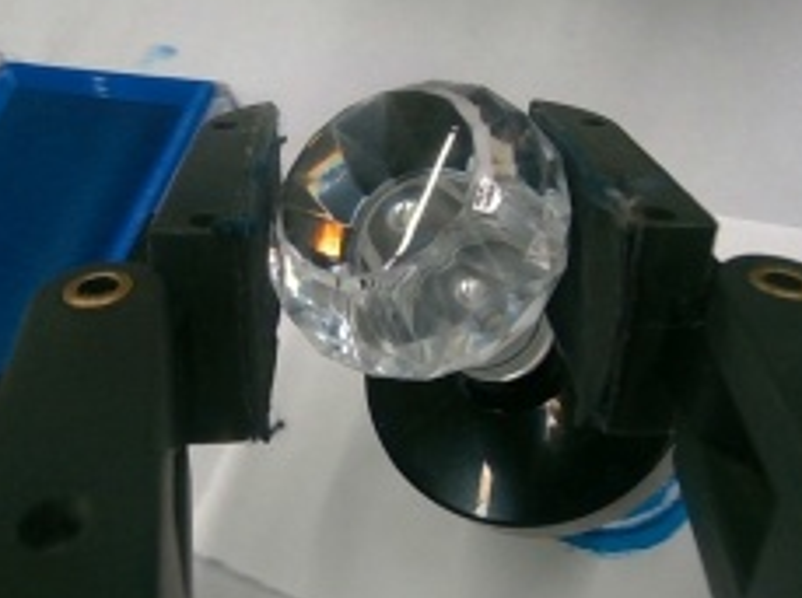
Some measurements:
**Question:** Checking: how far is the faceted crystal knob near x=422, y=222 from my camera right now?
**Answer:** The distance from the camera to the faceted crystal knob near x=422, y=222 is 69 mm.

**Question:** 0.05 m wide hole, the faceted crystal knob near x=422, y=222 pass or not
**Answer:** yes

